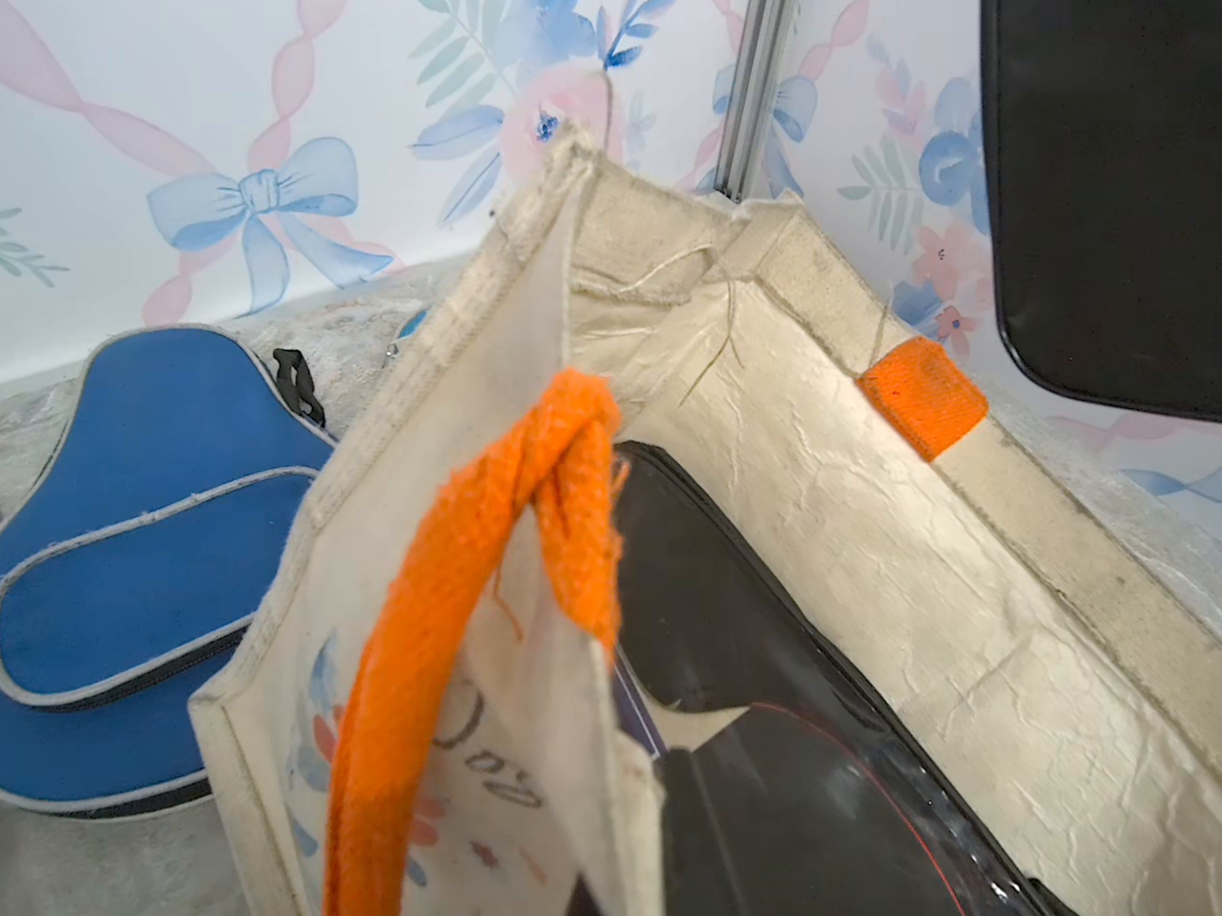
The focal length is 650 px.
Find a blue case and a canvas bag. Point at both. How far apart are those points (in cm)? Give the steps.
Blue case: at (94, 611), depth ~ 29.4 cm
Canvas bag: at (1149, 781), depth ~ 22.3 cm
Offset in the image plane ~ 42.4 cm
Depth offset = 29.4 - 22.3 = 7.1 cm
Straight-line distance = sqrt(offset in the image plane**2 + depth offset**2) = sqrt(42.4**2 + 7.1**2) = 43.0 cm
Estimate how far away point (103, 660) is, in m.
0.282
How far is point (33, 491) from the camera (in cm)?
33.9
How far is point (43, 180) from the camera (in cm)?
40.3
